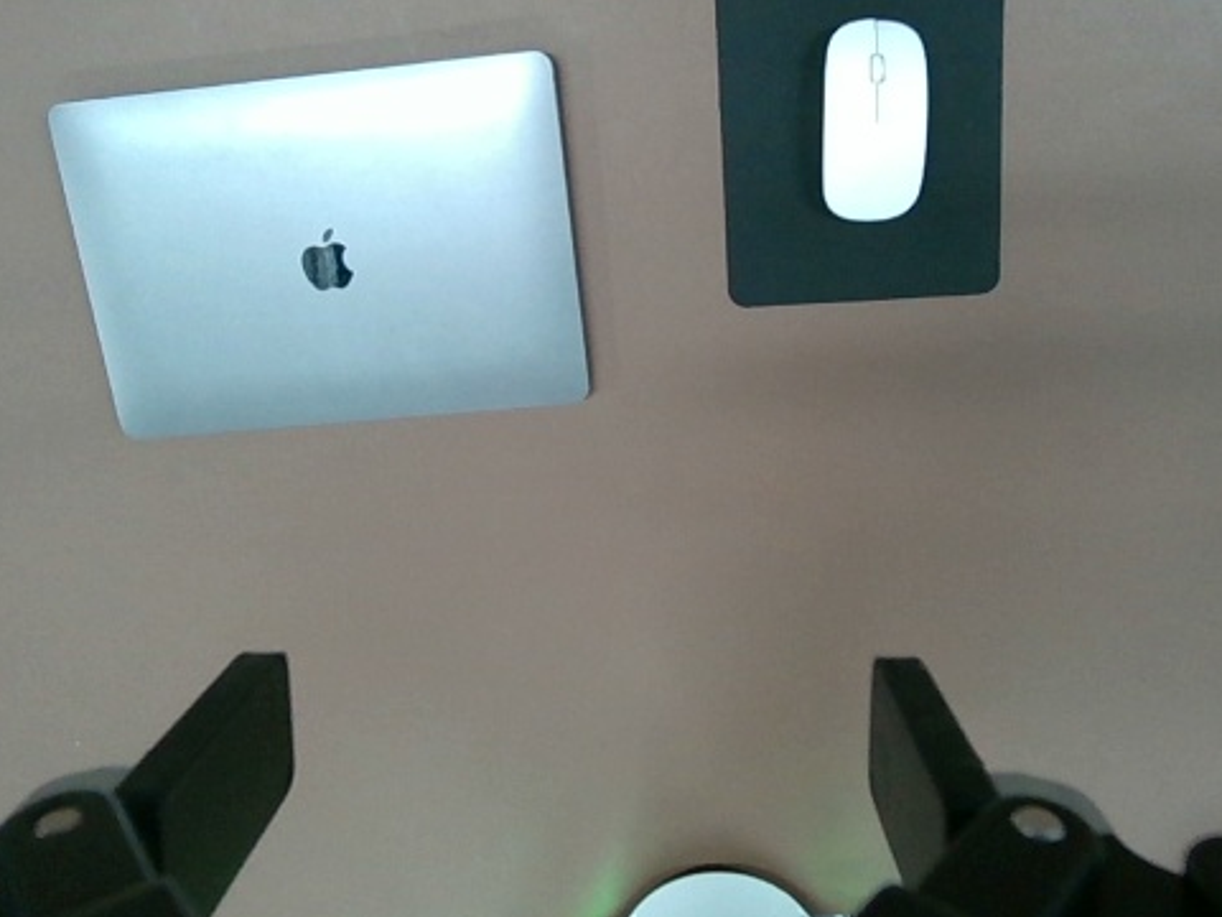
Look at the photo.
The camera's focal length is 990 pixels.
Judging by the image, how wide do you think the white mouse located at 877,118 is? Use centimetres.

6.0

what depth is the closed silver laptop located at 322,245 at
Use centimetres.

59.7

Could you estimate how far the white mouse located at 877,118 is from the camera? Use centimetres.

55.4

